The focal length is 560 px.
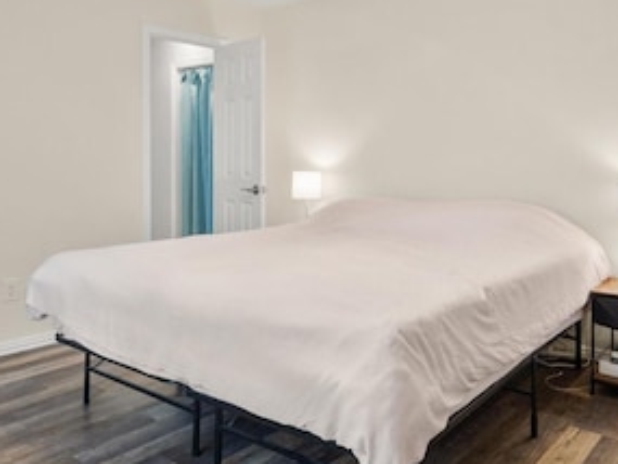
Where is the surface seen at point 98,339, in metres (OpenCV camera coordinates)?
(-0.83, 0.43, 2.57)

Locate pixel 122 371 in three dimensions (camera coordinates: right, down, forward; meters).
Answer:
(-1.00, 0.77, 3.49)

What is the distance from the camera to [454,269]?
232cm

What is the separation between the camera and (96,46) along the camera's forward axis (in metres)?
4.13

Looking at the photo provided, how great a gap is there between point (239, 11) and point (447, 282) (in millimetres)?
3620

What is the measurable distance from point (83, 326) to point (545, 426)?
2083 millimetres

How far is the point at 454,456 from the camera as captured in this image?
2.28 meters

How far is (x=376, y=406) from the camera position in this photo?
1.52 meters

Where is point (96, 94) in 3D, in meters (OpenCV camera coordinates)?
(-1.43, -0.99, 4.18)

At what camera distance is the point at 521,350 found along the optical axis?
2.15m

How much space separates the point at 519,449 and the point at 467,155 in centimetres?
198

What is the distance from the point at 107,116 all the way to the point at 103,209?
0.66 m

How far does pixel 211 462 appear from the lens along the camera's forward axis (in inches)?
94.9

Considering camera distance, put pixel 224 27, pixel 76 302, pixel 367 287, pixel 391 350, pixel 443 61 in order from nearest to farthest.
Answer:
1. pixel 391 350
2. pixel 367 287
3. pixel 76 302
4. pixel 443 61
5. pixel 224 27

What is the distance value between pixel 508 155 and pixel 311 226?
1385mm

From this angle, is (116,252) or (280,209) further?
(280,209)

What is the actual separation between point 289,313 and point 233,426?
3.33ft

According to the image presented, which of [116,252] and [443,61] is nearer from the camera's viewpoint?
[116,252]

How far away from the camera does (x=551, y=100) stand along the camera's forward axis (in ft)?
10.4

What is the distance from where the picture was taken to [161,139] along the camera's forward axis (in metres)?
6.31

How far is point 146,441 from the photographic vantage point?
2.63 metres

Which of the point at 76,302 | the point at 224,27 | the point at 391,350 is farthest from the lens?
the point at 224,27

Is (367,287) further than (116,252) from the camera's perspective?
No
